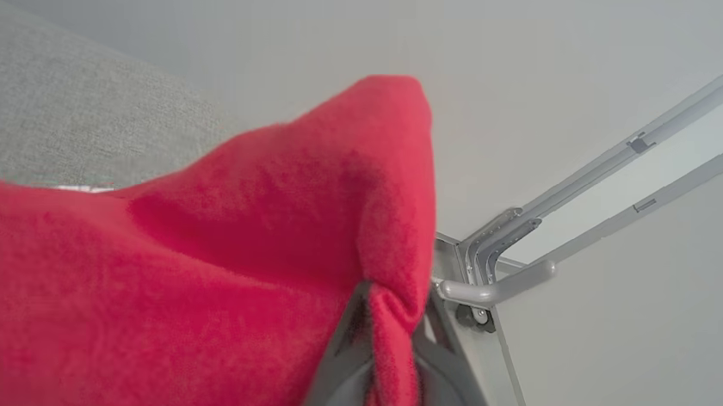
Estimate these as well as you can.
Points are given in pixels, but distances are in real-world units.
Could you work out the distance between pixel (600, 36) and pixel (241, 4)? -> 0.453 meters
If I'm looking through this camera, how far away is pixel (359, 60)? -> 0.574 meters
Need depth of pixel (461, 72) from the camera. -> 0.591 meters
